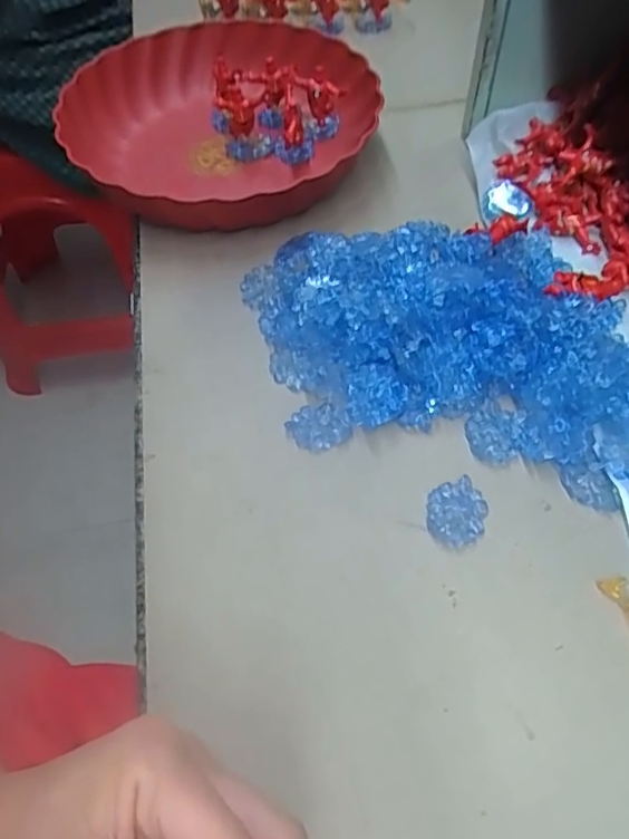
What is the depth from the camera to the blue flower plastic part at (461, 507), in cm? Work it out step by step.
Edges: (463, 475), (463, 547)
Physical size parallel to the image plane ~ 3.8 cm
Size in the image = 547 - 475 = 72 px
Focal length ~ 640 px
Depth = focal length * physical size / size in the image = 640 * 3.8 / 72 = 33.8 cm
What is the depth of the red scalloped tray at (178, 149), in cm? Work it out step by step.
Edges: (53, 120), (379, 120)
Physical size parallel to the image plane ~ 26.0 cm
Size in the image = 379 - 53 = 326 px
Depth = focal length * physical size / size in the image = 640 * 26.0 / 326 = 51.0 cm
